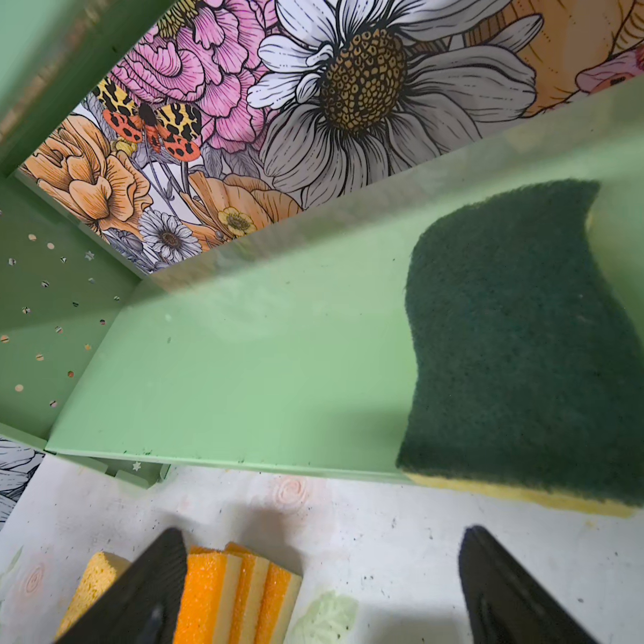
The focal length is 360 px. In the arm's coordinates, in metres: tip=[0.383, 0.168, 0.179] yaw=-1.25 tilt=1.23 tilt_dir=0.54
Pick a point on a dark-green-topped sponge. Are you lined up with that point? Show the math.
Dark-green-topped sponge: pixel (534, 408)
Going straight down, the gripper lands at: (388, 575)
Gap right in the image ≈ 0.060 m
Gap up in the image ≈ 0.031 m
Image right, in the arm's axes = (cos(yaw), sin(yaw)) = (cos(-1.25), sin(-1.25)) = (0.315, -0.949)
Image up, in the arm's axes = (-sin(yaw), cos(yaw)) = (0.949, 0.315)
Move = gap right × image right + gap up × image up = 0.060 × (0.315, -0.949) + 0.031 × (0.949, 0.315) = (0.048, -0.047) m
Goal = tip + move = (0.383, 0.168) + (0.048, -0.047) = (0.431, 0.121) m
Length of the move = √(0.048² + (-0.047)²) = 0.067 m
Lined up (within 0.02 m)? 0.067 ≥ 0.02, so no
